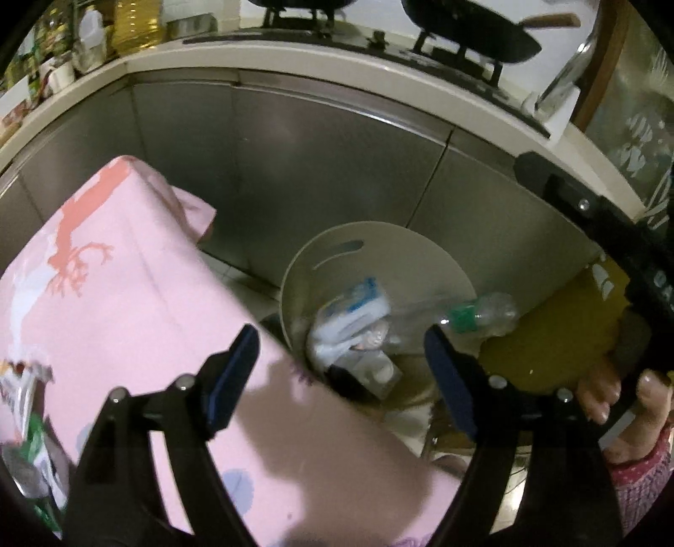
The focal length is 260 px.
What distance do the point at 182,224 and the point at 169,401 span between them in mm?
373

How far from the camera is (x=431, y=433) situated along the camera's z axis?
0.706m

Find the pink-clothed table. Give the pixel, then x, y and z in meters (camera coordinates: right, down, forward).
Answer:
(127, 294), at (-0.180, 0.024, 0.163)

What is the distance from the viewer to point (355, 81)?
282mm

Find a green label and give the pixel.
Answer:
(467, 314)

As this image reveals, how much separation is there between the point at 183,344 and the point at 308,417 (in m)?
0.101

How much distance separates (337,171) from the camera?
0.418 m

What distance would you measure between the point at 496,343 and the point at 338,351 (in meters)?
0.534

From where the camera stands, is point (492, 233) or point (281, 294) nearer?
point (281, 294)

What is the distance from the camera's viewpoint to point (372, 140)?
1.165 feet

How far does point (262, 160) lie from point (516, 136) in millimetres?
431

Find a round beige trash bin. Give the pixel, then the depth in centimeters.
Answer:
(303,268), 27.5 centimeters

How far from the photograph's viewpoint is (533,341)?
46.5 centimetres

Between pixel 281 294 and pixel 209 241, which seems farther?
pixel 209 241

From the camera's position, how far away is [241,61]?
29.2cm

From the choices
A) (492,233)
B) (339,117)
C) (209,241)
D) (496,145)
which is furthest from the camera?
(209,241)

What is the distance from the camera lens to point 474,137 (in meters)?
0.290

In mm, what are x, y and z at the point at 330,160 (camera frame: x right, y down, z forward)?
(-17, -176, 407)

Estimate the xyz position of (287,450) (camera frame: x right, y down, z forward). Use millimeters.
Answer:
(-35, 119, 135)

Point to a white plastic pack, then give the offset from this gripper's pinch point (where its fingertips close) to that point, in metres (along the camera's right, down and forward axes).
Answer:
[354,312], offset (0.016, 0.019, 0.170)

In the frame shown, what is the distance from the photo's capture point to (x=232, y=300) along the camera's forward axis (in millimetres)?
180
